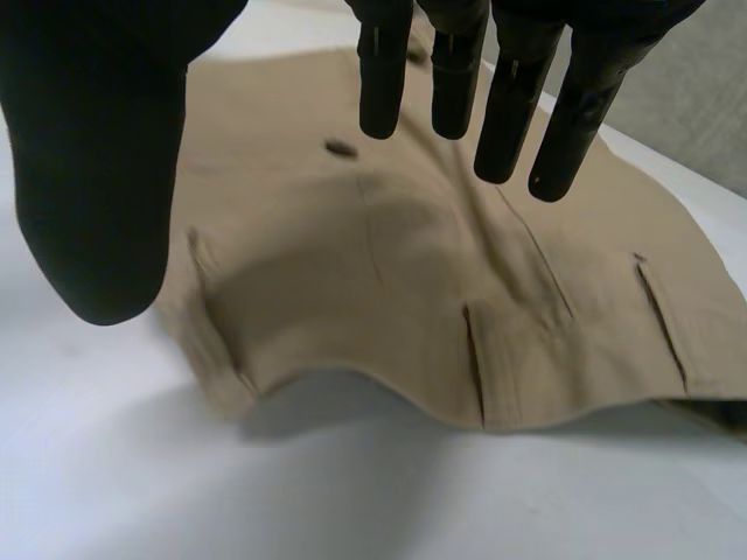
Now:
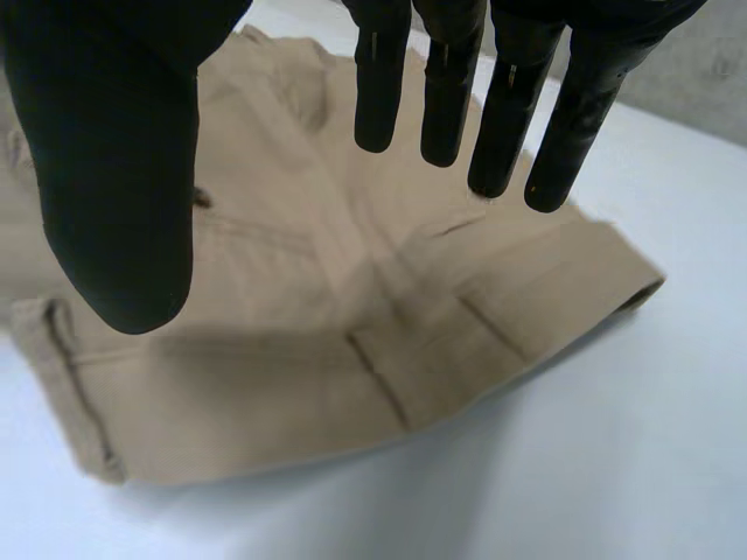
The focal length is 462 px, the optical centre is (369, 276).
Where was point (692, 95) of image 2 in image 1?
out of view
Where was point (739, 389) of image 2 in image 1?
out of view
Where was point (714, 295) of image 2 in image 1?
out of view
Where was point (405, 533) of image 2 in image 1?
out of view
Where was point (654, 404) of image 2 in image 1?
out of view
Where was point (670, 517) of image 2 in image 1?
out of view
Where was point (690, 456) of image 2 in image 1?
out of view
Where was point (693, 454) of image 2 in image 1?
out of view
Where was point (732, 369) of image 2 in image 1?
out of view
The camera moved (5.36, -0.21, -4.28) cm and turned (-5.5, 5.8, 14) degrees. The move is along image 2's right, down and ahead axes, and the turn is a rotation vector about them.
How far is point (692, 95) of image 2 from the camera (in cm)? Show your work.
Match in image 1: out of view, so can't triangulate
Depth by eye: about 58.3 cm
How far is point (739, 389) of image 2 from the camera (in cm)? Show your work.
Match in image 1: out of view, so can't triangulate
Depth by eye: about 24.7 cm
